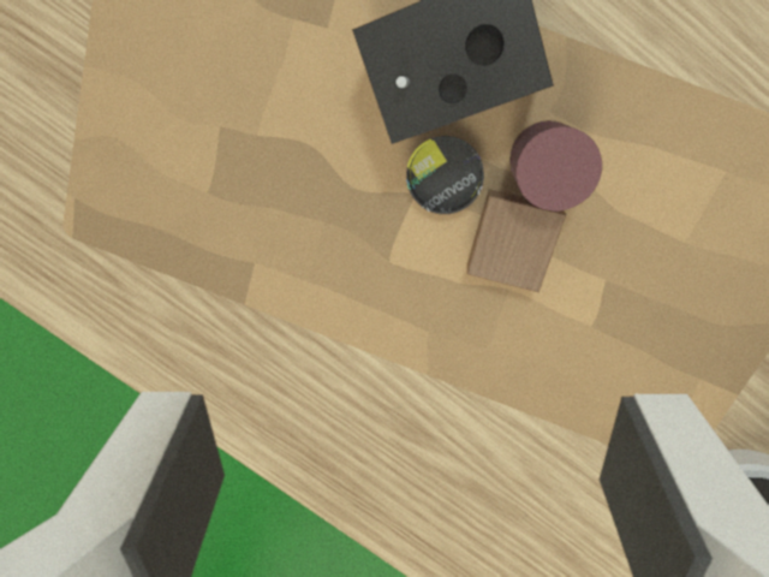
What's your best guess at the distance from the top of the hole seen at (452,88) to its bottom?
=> roughly 0.6 inches
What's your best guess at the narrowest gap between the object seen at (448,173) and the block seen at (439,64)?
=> roughly 0.3 inches
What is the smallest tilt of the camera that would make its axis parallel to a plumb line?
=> roughly 22°
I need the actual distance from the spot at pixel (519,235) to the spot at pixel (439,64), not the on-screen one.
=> roughly 4.9 inches
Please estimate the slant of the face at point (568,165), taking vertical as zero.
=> roughly 90°
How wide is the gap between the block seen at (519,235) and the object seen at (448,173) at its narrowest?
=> roughly 0.2 inches
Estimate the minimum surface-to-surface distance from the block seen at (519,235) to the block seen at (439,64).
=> roughly 2.1 inches
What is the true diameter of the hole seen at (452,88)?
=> roughly 0.6 inches
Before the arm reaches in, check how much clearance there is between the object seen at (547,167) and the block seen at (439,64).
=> roughly 0.9 inches
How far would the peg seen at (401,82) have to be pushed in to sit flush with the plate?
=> roughly 0.6 inches
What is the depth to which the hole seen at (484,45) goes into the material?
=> roughly 1.3 inches
